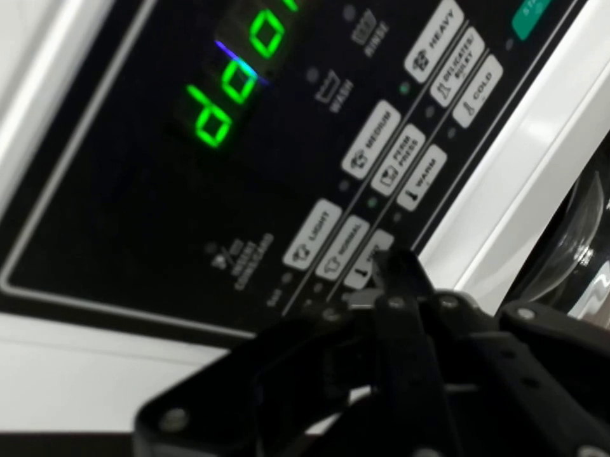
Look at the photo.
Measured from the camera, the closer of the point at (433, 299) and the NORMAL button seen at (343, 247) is the point at (433, 299).
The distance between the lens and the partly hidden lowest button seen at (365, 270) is 17 centimetres.
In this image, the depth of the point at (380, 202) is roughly 16 centimetres.
